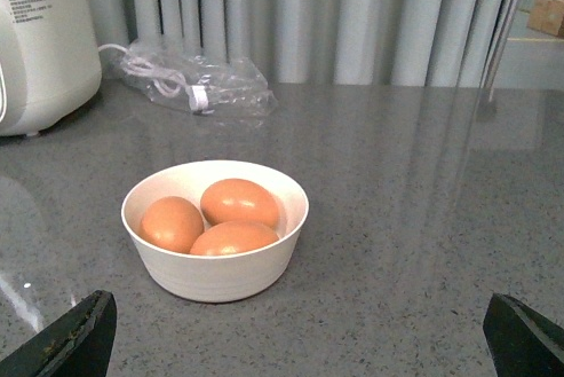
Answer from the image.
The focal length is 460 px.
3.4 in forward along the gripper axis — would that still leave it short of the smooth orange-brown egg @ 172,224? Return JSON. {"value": true}
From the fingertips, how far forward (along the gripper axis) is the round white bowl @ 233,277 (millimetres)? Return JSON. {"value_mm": 127}
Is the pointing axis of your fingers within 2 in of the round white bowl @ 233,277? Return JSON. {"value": false}
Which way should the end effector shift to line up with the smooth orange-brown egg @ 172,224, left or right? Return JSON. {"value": "left"}
